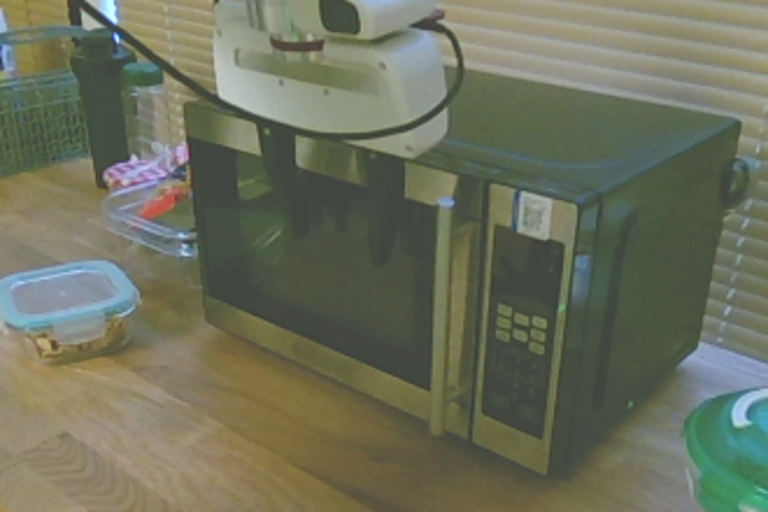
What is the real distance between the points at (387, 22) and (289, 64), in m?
0.108
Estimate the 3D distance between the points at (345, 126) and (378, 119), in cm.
3.2
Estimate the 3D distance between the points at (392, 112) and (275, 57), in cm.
11.0
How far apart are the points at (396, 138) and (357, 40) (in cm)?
6.5
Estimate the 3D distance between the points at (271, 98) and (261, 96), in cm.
1.0
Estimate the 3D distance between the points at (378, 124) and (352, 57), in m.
0.045
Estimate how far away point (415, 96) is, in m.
0.566
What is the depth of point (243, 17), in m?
0.636
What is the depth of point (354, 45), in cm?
56.3
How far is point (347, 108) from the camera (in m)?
0.608
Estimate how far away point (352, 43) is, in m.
0.564
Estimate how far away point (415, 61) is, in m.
0.562
